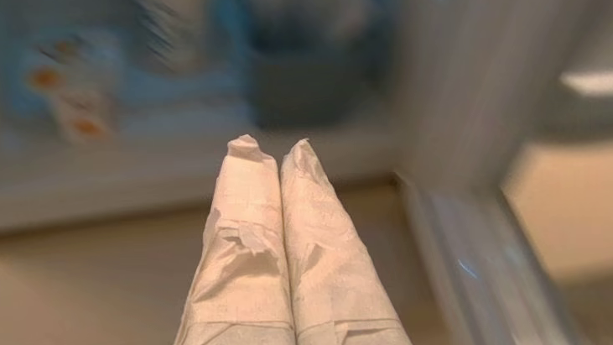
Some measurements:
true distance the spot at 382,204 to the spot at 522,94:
170 millimeters.
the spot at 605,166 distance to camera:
511 millimeters.
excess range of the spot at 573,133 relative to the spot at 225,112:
98 millimeters.
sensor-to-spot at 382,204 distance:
454 millimeters.
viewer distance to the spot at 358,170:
438 millimeters.
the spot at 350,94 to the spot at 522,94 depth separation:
92 millimeters.
